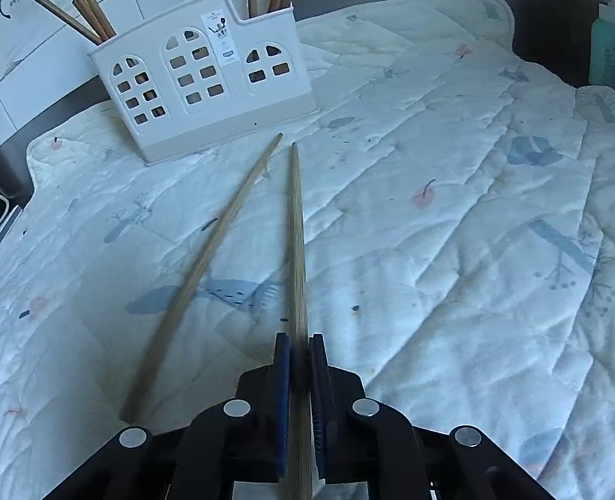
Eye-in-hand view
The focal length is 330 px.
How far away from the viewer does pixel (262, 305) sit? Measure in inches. Approximately 6.1 in.
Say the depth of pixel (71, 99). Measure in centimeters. Looks like 38.2 cm.
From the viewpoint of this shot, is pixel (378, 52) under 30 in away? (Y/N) Y
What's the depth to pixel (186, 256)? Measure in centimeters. Somewhere near 19.3 cm.
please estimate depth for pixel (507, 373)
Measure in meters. The depth is 0.101 m.
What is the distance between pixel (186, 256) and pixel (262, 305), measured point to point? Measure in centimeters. Roughly 6.8 cm.
